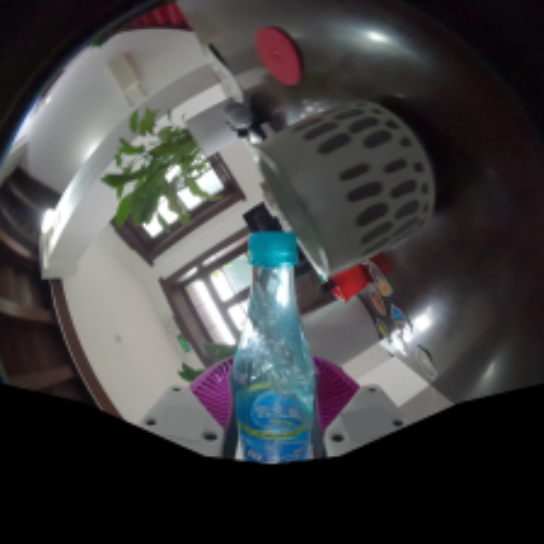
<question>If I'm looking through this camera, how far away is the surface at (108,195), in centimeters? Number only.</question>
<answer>100.7</answer>
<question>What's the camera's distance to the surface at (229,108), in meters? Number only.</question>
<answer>0.274</answer>
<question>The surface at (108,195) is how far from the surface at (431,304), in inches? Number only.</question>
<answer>62.9</answer>
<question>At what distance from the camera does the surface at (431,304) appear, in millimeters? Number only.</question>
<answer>150</answer>
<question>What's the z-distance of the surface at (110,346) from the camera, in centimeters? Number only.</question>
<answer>202.8</answer>
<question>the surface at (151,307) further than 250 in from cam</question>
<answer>no</answer>
